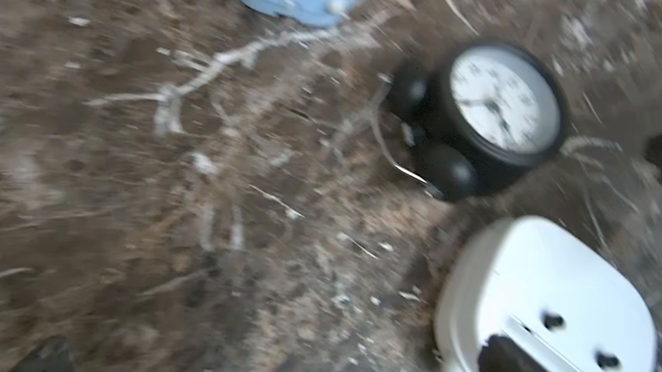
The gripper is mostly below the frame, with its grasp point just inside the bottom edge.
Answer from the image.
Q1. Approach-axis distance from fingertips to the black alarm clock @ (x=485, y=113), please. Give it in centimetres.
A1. about 15.7 centimetres

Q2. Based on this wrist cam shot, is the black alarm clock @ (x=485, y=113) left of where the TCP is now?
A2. no

